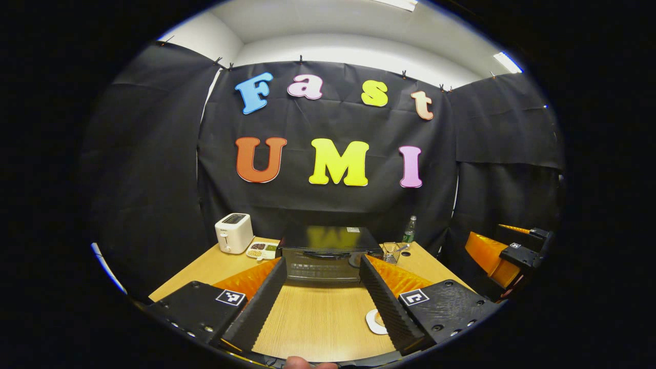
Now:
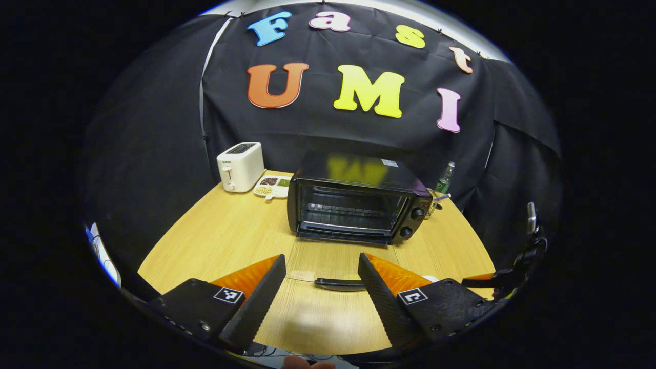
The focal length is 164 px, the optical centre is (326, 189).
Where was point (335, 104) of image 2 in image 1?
[310, 180]
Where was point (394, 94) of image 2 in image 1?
[360, 163]
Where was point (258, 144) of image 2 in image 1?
[247, 216]
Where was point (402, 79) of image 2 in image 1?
[366, 146]
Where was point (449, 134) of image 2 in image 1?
[412, 190]
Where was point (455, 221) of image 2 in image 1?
[425, 263]
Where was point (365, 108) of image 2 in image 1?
[335, 181]
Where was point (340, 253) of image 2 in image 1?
[318, 299]
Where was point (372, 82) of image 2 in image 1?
[340, 154]
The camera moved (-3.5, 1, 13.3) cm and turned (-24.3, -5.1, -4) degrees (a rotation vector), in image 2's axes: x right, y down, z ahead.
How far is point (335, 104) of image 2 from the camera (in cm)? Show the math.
Match in image 1: (310, 180)
Lens distortion: too large to triangulate
Depth by eye: about 65.8 cm
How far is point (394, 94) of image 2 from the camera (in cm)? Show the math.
Match in image 1: (360, 163)
Lens distortion: too large to triangulate
Depth by eye: about 60.9 cm
